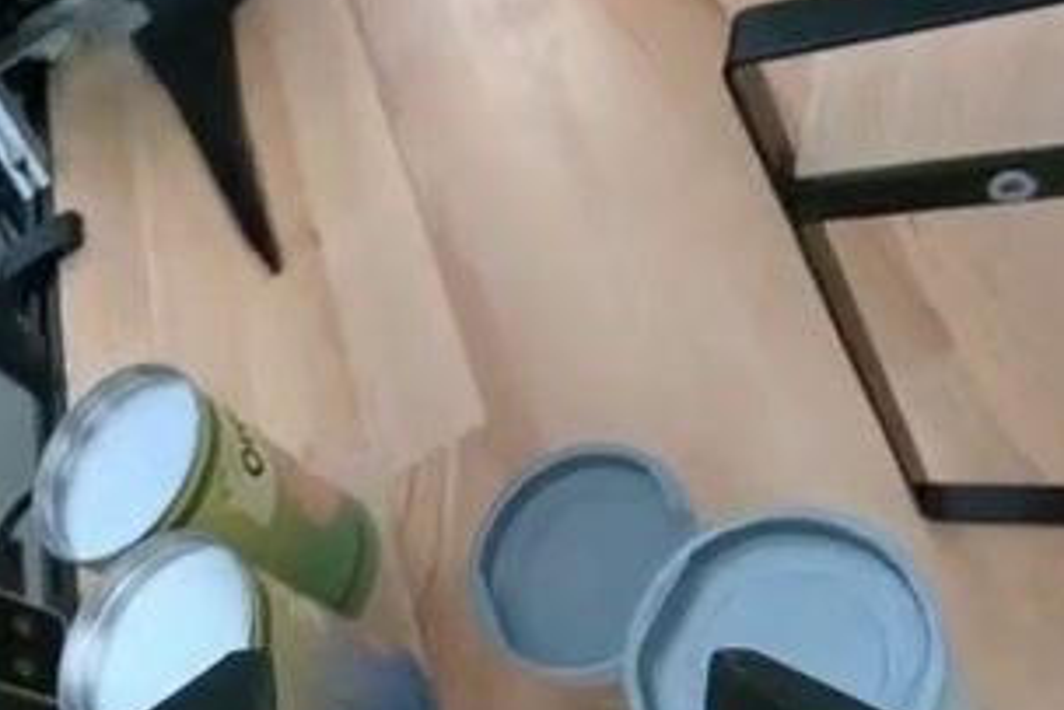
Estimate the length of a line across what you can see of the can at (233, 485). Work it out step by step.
Real size: about 11.1 cm
Endpoints: (48, 451), (367, 511)
Apparent size = sqrt((367 - 48)^2 + (511 - 451)^2) = 325 px
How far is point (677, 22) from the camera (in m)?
0.435
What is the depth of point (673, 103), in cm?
41.9
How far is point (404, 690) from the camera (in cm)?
35.0
